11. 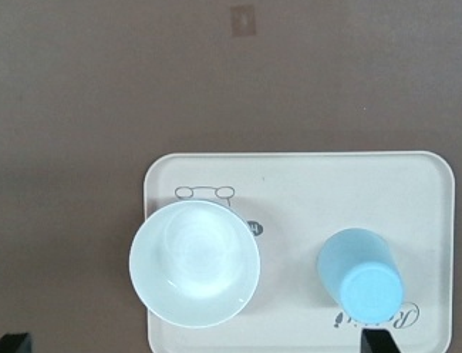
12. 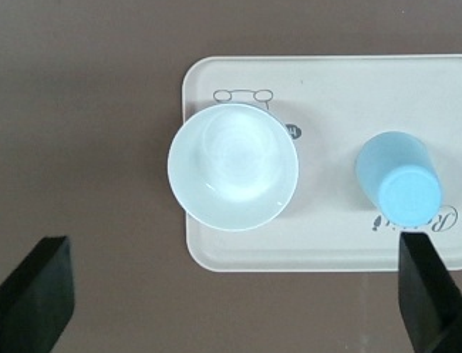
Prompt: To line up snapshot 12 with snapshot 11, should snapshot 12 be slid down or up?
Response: down

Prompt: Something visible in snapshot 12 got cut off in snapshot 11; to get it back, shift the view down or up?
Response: down

